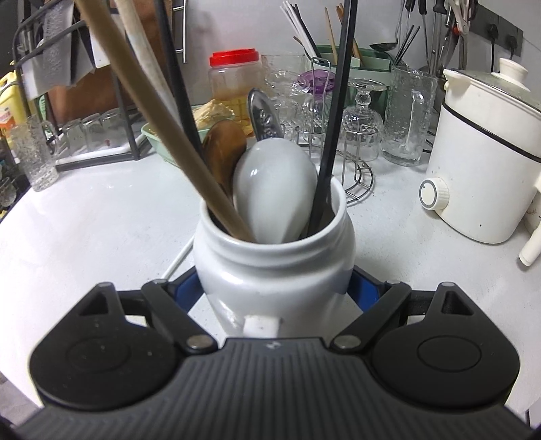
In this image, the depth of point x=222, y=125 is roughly 10 centimetres.
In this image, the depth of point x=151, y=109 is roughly 5 centimetres.
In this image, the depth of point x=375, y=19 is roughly 36 centimetres.
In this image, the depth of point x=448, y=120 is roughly 22 centimetres.
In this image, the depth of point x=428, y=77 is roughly 27 centimetres.
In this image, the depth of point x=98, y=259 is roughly 23 centimetres.
